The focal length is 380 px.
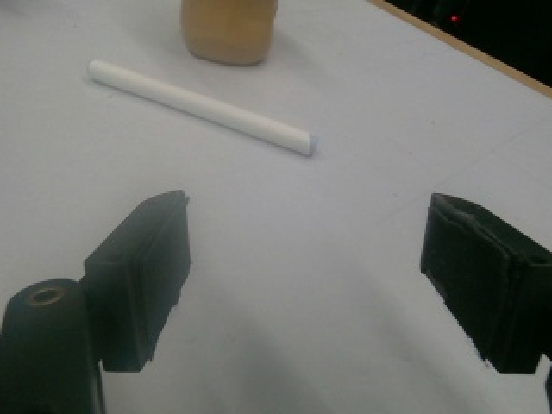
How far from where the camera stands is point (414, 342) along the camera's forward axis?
148mm

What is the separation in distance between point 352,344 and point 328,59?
250 mm

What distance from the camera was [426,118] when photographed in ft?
0.91

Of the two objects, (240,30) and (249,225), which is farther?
(240,30)

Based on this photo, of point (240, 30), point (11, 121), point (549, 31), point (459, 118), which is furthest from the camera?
point (549, 31)

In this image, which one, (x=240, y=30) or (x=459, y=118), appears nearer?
(x=240, y=30)

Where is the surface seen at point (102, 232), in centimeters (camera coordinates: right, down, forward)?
(-7.2, 1.0, 15.6)

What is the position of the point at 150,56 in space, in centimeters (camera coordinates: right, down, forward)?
(-8.9, -10.7, 26.5)

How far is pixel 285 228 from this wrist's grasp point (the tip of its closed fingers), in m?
0.06

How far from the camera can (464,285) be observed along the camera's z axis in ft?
0.27

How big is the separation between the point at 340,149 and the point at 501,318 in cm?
16.7

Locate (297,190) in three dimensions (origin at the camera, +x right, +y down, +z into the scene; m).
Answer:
(0.011, -0.009, 0.196)

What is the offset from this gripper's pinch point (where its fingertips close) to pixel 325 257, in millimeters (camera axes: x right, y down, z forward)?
(13, 16, 56)

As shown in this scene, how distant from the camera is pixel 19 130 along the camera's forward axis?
18.9cm

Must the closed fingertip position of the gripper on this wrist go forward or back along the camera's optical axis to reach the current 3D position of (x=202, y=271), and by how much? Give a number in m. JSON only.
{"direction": "forward", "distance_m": 0.039}

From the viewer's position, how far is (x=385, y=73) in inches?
12.56

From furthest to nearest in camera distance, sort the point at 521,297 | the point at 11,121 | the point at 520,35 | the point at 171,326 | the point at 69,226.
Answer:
the point at 520,35
the point at 11,121
the point at 69,226
the point at 171,326
the point at 521,297

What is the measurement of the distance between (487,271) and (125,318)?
0.07m

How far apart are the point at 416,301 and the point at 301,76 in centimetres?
19.2

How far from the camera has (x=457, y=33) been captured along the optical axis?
5.859 feet

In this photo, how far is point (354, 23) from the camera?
395 millimetres

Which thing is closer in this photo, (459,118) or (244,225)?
(244,225)

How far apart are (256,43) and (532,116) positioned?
0.24 metres

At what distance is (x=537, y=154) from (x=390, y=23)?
0.756ft

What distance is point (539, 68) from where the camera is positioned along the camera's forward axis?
141.7 cm

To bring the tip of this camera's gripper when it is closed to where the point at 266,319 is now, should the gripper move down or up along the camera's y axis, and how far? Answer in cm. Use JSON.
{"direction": "down", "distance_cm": 3.6}

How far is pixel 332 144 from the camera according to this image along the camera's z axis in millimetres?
231
